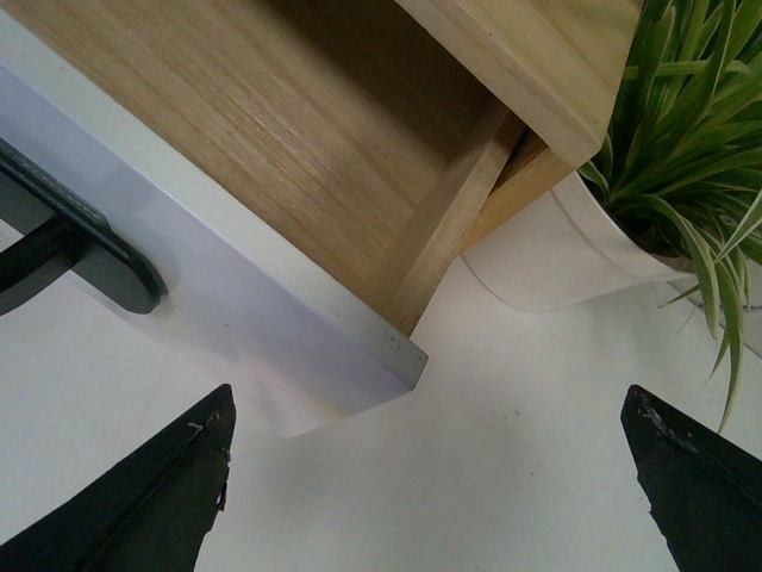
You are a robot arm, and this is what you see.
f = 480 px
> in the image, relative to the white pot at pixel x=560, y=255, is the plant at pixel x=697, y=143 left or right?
right
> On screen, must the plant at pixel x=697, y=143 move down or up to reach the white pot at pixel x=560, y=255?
down
